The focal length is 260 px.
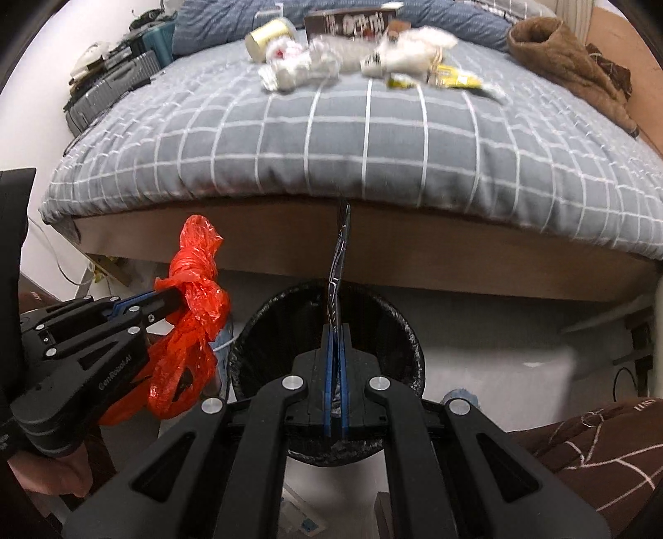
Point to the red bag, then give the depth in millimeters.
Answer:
(194,307), 156 millimeters

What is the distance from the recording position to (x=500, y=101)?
20.8 centimetres

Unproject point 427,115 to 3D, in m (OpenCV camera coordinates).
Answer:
(0.078, -0.134, 0.182)

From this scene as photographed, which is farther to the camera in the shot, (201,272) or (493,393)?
(493,393)

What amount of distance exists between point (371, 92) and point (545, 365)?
778 mm

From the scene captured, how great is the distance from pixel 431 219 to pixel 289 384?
0.751ft

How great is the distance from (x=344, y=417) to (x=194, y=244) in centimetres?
20.1

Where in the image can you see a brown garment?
[568, 62]

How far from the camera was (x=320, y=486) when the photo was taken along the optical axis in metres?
0.440

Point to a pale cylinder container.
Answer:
[267, 37]

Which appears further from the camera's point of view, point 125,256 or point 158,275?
point 158,275

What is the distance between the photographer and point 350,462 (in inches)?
10.75

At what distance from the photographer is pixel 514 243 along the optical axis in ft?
0.839

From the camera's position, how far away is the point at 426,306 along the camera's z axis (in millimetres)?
630

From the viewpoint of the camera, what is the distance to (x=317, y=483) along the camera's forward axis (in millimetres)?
444

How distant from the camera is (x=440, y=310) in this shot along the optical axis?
62.1 centimetres

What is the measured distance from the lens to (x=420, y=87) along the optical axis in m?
0.201

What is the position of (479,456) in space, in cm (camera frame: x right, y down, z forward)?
(3.6, 4.7, 4.4)

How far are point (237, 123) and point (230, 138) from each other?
0.018 meters

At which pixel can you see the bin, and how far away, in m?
[265,331], 0.401 m

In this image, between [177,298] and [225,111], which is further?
[225,111]
